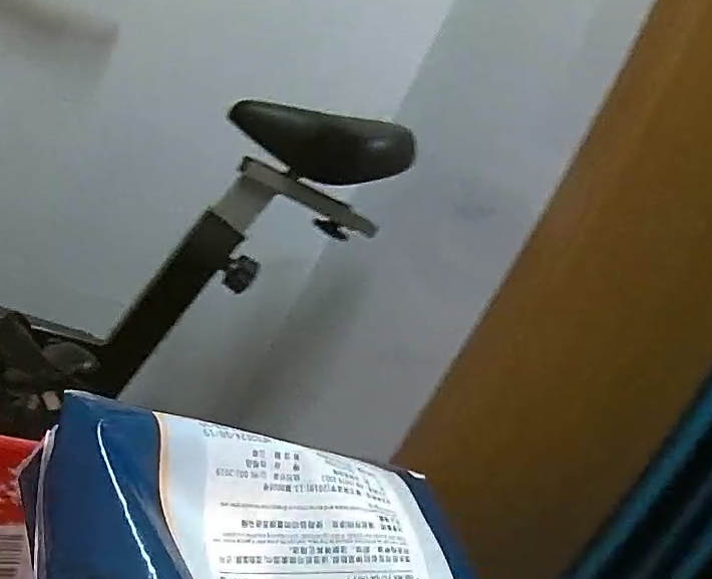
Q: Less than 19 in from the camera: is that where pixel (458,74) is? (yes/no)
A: no
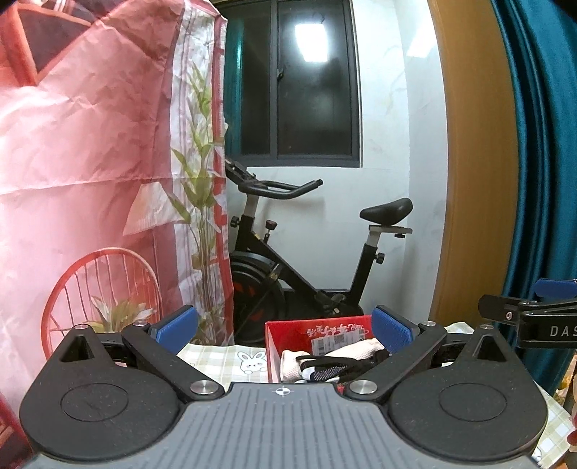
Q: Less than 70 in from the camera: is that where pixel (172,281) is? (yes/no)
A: yes
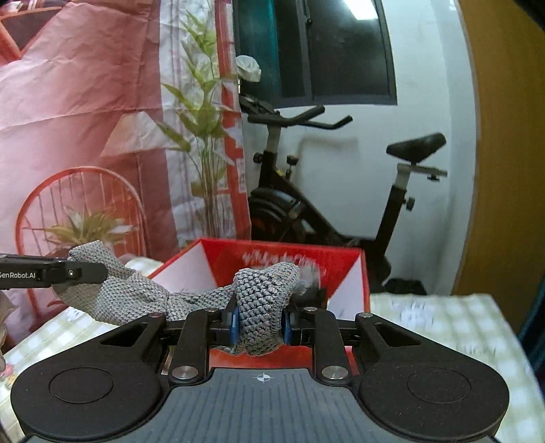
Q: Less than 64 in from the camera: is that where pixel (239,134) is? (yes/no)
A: yes
